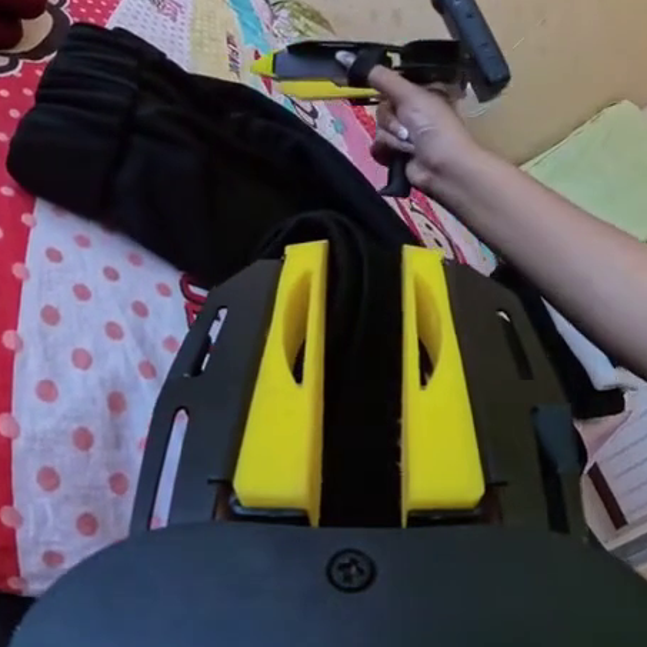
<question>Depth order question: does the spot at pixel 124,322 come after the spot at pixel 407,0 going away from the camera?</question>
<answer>No</answer>
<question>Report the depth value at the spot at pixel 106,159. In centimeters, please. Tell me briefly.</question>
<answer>Its depth is about 18.0 centimetres.</answer>
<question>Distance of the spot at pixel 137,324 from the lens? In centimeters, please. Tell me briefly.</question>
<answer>18.7 centimetres.</answer>
